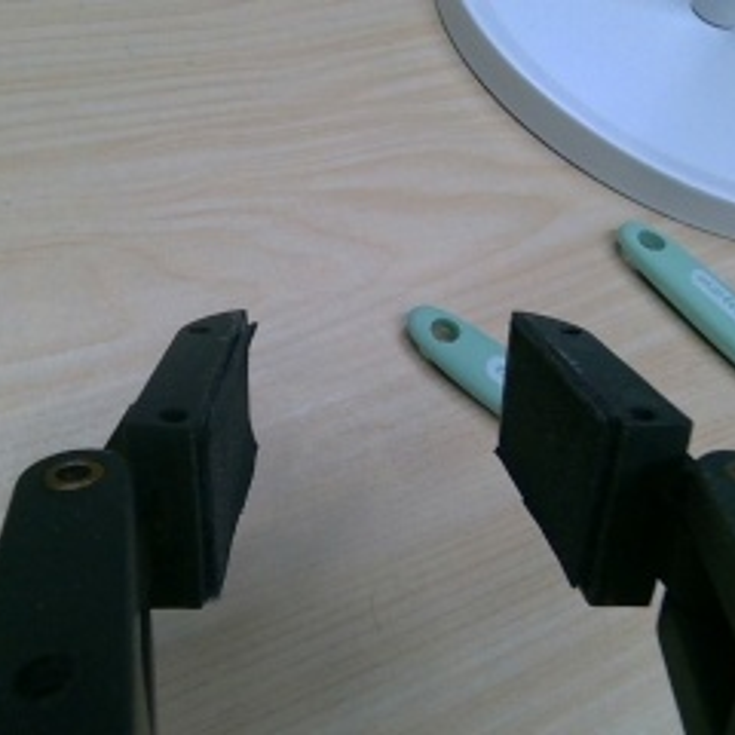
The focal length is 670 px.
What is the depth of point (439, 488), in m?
0.144
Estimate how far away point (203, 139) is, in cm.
18.1
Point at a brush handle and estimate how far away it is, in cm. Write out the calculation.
Location: (457, 344)
Edges: (448, 372), (478, 329)
Span in pixels = √((478 - 448)² + (372 - 329)²) = 52 px
Real span ≈ 1.3 cm
Distance from the camera = focal length · real span / span in pixels = 670 · 1.3 / 52 = 16.8 cm
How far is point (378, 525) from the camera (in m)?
0.137
